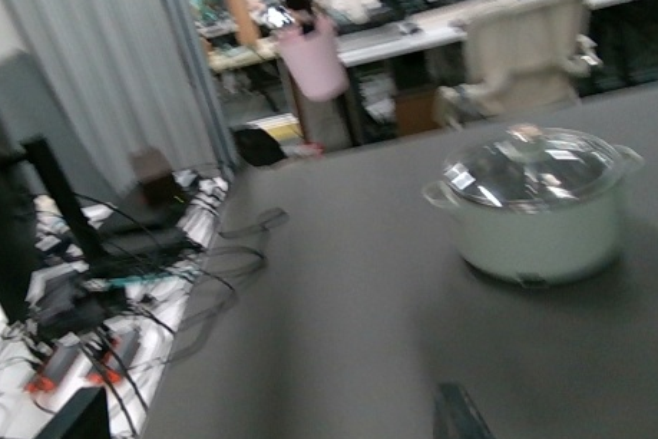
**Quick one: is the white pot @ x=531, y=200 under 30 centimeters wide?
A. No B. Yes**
B

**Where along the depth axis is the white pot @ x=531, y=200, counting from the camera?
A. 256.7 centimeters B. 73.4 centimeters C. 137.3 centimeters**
B

